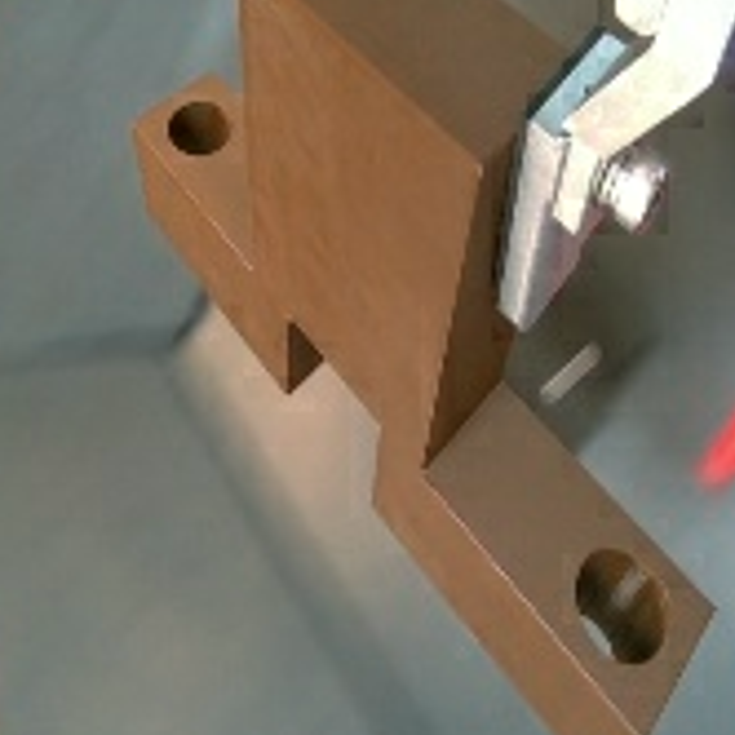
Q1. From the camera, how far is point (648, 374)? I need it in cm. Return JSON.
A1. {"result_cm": 38.2}

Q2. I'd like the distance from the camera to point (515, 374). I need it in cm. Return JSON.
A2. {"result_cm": 41.4}

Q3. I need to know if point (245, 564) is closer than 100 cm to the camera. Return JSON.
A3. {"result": true}

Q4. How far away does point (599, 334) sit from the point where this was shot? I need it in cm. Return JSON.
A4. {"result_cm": 39.5}

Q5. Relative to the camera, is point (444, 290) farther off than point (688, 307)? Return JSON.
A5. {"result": false}

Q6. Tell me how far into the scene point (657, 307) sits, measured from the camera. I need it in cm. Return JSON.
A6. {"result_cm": 38.0}

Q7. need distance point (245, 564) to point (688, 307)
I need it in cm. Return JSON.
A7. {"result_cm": 31.5}

